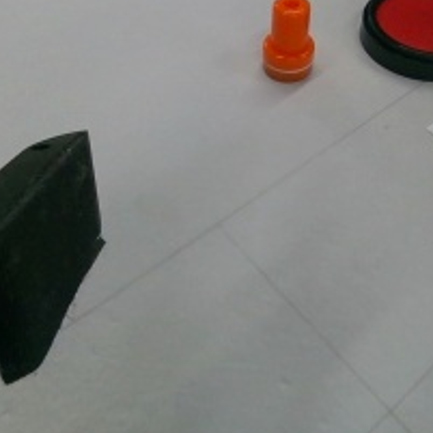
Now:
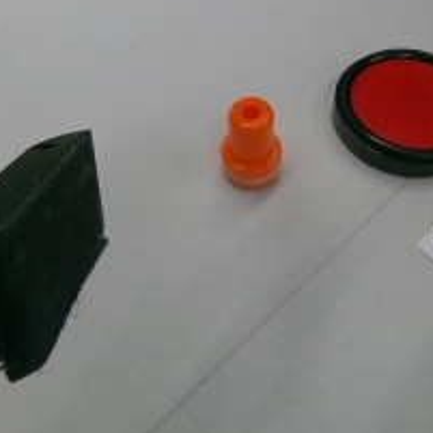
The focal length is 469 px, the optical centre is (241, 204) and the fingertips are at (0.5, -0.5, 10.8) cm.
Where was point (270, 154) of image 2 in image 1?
[305, 48]
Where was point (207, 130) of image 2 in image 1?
[251, 39]
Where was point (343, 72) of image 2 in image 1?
out of view
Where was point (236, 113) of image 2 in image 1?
[279, 5]
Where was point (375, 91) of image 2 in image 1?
[399, 12]
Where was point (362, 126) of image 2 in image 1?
[387, 36]
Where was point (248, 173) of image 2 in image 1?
[286, 63]
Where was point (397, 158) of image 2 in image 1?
[415, 60]
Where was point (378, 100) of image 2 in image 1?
[400, 19]
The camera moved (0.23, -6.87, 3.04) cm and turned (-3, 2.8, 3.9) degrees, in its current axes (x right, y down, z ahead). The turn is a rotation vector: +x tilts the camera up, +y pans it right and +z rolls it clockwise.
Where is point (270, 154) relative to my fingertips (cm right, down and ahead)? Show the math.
Same point in image 1: (305, 48)
Lens distortion: small
With the camera's turn undone = (305, 48) rotated by (3, -2.8, -3.9) degrees = (271, 18)
Shift in y = 18 - 154 = -136 px
Pixels from centre = 18 - 204 = -186 px
Depth = (focal length * move down - pixels from centre * move ahead) / shift = (469 * (-6.87) - (-186) * 3.04) / (-136) = (-3222.03 - (-565.44)) / (-136) = -2656.59 / (-136) = 19.5 cm
Right of the camera = (x - centre x) * depth / focal length = (270 - 241) * 19.5 / 469 = 1.2 cm
Down from the camera = (y - centre y) * depth / focal length = (154 - 204) * 19.5 / 469 = -2.1 cm
From the fingertips = (right, down, depth) - fingertips = (1.2, -2.1, 19.5) - (0.5, -0.5, 10.8) = (0.7, -1.6, 8.7) cm
Between the fingers? no
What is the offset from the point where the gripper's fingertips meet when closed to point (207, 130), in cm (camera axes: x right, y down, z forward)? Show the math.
Same point in image 1: (251, 39)
Lens distortion: small
With the camera's turn undone = (251, 39) rotated by (3, -2.8, -3.9) degrees = (216, 11)
Shift in y = 11 - 130 = -119 px
Pixels from centre = 11 - 204 = -193 px
Depth = (focal length * move down - pixels from centre * move ahead) / shift = (469 * (-6.87) - (-193) * 3.04) / (-119) = (-3222.03 - (-586.72)) / (-119) = -2635.31 / (-119) = 22.1 cm
Right of the camera = (x - centre x) * depth / focal length = (207 - 241) * 22.1 / 469 = -1.6 cm
Down from the camera = (y - centre y) * depth / focal length = (130 - 204) * 22.1 / 469 = -3.5 cm
From the fingertips = (right, down, depth) - fingertips = (-1.6, -3.5, 22.1) - (0.5, -0.5, 10.8) = (-2.1, -3.0, 11.3) cm
Between the fingers? no
